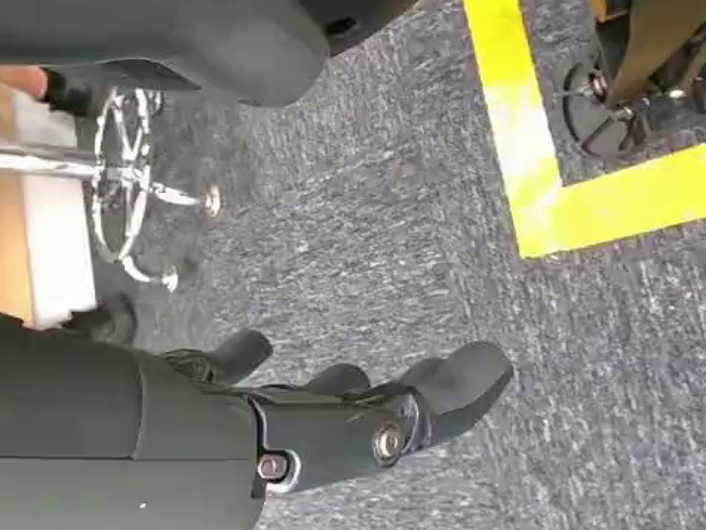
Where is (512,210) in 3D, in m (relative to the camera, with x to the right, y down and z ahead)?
(0.150, -0.052, 0.611)

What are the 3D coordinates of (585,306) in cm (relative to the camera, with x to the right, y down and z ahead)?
(20.3, 3.6, 56.9)

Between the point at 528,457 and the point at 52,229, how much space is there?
96.1cm

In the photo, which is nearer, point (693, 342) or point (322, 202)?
point (693, 342)

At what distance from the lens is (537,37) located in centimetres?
58.2

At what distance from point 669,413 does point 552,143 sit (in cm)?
24.8

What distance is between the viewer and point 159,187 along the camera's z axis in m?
1.045

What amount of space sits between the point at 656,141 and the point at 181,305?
0.744 m

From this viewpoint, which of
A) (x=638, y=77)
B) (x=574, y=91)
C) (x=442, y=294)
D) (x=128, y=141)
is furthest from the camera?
(x=128, y=141)

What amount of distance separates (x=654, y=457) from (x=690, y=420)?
4.5 cm

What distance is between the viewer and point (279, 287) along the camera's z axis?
858mm

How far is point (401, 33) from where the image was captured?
2.261ft

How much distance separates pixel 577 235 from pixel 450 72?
212 millimetres

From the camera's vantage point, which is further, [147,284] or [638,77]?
[147,284]

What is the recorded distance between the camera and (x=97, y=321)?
3.777ft

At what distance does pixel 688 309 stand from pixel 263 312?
0.540 m

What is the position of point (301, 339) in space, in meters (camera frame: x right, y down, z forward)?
(-0.067, 0.096, 0.833)

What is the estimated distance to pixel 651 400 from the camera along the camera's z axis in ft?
1.755

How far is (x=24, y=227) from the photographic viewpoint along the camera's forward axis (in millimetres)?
1152

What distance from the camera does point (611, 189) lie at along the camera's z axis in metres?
0.546

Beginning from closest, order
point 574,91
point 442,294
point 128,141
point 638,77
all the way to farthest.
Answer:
point 638,77
point 574,91
point 442,294
point 128,141

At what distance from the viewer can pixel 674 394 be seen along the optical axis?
1.714 feet
